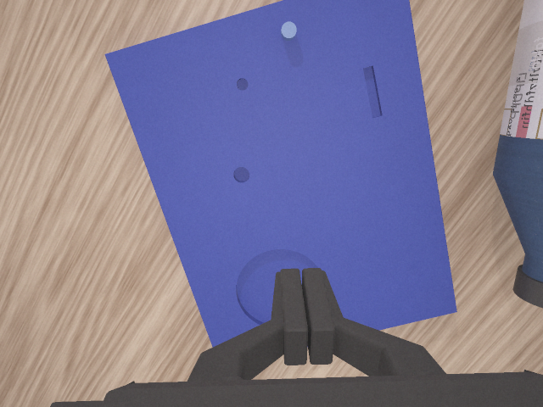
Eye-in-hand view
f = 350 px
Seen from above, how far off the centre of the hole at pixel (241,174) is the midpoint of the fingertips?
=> 33 mm.
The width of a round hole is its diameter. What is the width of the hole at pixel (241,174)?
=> 9 mm.
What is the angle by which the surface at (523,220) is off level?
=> 81°.
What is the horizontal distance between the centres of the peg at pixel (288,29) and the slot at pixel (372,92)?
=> 53 mm.
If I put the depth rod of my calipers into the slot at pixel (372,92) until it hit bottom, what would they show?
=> 3 mm.
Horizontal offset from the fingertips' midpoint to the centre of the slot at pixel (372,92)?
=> 78 mm.
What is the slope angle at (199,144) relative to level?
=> 0°.
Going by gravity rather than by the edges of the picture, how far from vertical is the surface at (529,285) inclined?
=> 18°.
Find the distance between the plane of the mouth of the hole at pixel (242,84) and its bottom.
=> 4 mm.
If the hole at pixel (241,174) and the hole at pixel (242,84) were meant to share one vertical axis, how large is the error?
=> 48 mm.
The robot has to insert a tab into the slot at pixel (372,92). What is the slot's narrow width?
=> 5 mm.
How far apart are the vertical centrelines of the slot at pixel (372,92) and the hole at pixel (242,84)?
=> 69 mm.
